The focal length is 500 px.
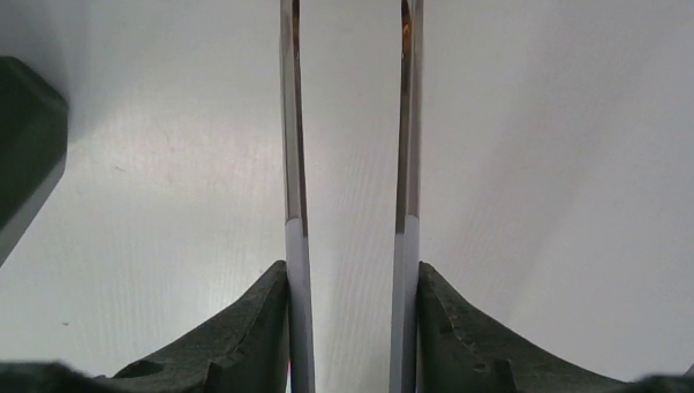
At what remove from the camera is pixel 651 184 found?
0.311 metres

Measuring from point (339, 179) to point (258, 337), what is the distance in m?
0.214

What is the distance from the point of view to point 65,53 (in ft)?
0.836

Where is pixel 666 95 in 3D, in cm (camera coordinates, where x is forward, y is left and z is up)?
(27.7, -18.2, 5.8)

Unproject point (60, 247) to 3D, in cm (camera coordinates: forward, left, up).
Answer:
(32.2, 18.5, -3.3)

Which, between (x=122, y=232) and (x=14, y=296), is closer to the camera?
(x=122, y=232)

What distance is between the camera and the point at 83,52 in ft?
0.836

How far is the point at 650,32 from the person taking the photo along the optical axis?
25.8 cm

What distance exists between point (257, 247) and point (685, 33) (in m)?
0.275

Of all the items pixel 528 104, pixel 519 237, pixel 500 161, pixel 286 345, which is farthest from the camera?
pixel 519 237

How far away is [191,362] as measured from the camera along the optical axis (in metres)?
0.076

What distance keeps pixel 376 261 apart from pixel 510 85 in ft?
0.465

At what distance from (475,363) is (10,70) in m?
0.258

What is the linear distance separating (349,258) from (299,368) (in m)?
0.208

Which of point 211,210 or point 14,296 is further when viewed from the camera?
point 14,296

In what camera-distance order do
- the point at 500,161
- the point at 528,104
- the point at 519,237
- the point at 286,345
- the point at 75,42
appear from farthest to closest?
1. the point at 519,237
2. the point at 500,161
3. the point at 528,104
4. the point at 75,42
5. the point at 286,345

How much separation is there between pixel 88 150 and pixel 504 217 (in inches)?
10.05

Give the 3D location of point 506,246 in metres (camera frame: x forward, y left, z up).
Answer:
(0.335, -0.109, -0.034)

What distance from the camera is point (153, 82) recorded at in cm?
26.4

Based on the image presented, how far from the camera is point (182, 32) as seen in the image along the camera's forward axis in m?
0.251

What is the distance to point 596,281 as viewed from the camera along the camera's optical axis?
35.8cm

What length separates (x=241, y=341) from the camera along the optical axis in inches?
3.37

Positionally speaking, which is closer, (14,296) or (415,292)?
(415,292)
